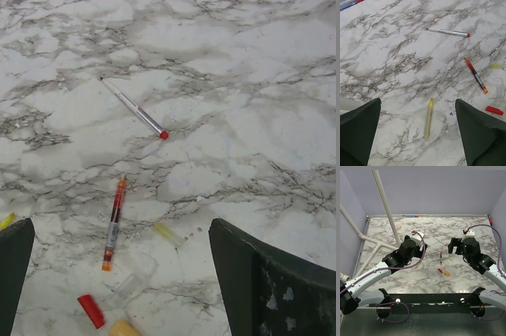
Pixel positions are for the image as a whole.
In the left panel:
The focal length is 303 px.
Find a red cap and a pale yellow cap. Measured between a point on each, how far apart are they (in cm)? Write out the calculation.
Red cap: pixel (90, 311), depth ≈ 34.7 cm
Pale yellow cap: pixel (168, 233), depth ≈ 36.0 cm
Offset across the image ≈ 12.6 cm
Depth offset = 36.0 - 34.7 = 1.3 cm
Distance = √(offset across the image² + depth offset²) = √(12.6² + 1.3²) = 12.7 cm
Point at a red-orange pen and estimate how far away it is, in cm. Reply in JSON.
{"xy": [114, 222], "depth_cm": 36.9}
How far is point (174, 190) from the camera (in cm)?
37.3
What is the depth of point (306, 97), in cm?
37.1
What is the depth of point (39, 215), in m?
0.399
